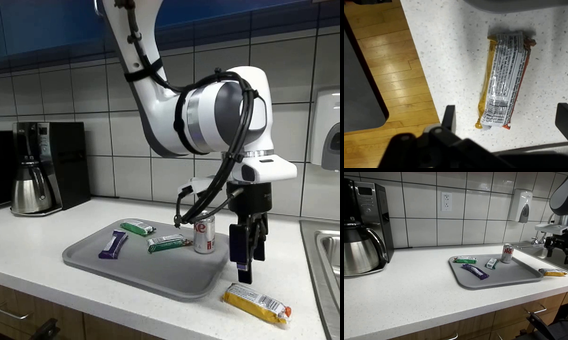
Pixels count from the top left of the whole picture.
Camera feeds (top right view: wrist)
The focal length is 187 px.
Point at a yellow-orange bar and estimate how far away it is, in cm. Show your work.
Position in the image: (503, 82)
Opposite edges: (499, 126), (512, 31)
Apparent span = sqrt((512 - 499)**2 + (126 - 31)**2) = 96 px
True span ~ 11.2 cm
Distance from the camera = focal length * true span / apparent span = 187 * 11.2 / 96 = 21.8 cm
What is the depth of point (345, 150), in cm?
151.4
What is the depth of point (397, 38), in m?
1.084
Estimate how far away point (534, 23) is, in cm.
20.0
